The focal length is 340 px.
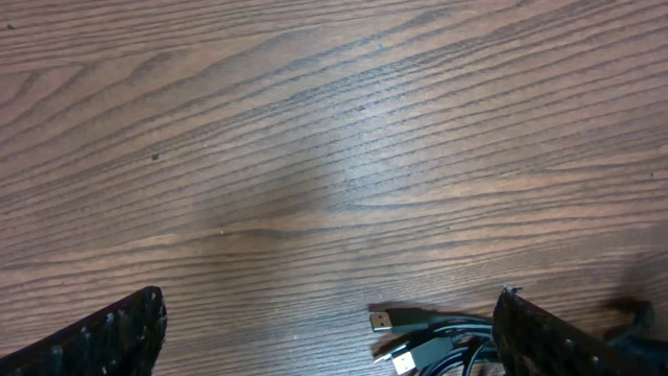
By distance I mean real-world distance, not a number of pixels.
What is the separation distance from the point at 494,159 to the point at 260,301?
0.188 metres

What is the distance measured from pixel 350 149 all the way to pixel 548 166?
14.0 cm

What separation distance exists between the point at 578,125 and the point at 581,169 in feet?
0.102

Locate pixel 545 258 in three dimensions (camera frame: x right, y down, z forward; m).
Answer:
(0.149, 0.050, 0.239)

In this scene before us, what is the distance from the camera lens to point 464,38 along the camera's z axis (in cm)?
23.0

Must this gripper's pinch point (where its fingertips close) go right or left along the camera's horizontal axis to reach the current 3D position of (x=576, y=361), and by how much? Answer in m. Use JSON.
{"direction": "right", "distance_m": 0.048}

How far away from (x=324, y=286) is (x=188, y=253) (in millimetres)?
94

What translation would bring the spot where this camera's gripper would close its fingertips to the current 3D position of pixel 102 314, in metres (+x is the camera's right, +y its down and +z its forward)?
(-0.050, -0.006, -0.022)

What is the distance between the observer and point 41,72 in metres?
0.219

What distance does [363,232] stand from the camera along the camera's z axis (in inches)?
9.14

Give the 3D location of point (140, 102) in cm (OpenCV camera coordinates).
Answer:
(-12.8, -5.6, 22.2)

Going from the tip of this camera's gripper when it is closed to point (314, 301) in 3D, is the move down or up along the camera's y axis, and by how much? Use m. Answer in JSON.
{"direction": "down", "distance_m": 0.044}

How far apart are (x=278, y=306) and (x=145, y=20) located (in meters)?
0.209

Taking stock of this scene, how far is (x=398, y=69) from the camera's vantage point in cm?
22.9

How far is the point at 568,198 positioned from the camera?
0.238 m

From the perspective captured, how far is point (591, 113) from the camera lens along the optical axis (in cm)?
23.6

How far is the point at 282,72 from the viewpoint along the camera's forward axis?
22.6 centimetres

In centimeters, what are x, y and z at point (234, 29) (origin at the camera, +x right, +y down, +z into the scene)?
(-6.7, -10.5, 22.3)

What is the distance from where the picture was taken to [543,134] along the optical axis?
23.5 cm

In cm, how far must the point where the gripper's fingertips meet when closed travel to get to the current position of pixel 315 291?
14.2

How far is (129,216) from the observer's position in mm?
225

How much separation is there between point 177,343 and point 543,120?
0.295m
